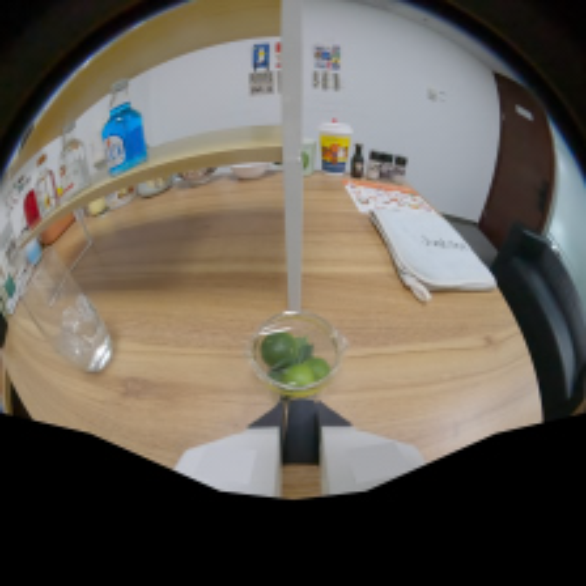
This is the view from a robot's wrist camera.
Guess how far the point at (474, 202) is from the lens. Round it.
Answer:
~181 cm.
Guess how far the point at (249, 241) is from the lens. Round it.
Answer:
~32 cm.
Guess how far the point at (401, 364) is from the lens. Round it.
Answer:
~19 cm.
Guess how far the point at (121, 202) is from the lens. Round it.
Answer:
~48 cm.
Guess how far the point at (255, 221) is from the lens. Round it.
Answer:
~36 cm.
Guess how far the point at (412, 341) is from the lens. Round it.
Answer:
~21 cm.
